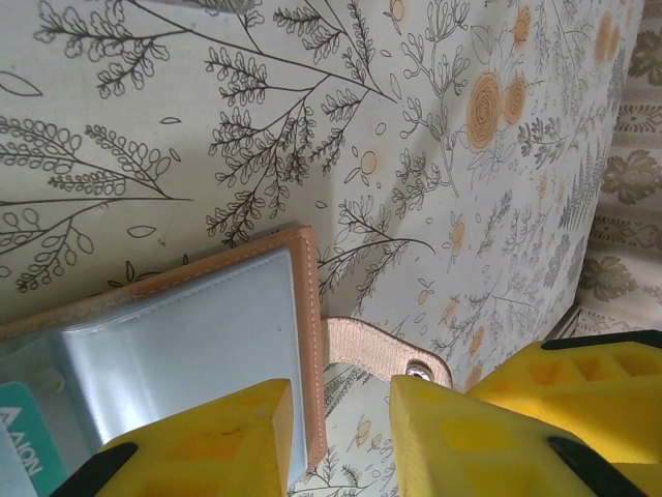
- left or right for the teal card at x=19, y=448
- Confirmed: left.
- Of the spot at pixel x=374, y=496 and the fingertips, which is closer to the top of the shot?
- The fingertips are nearer the top of the shot than the spot at pixel x=374, y=496.
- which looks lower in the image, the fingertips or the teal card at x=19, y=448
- The teal card at x=19, y=448 is lower in the image.
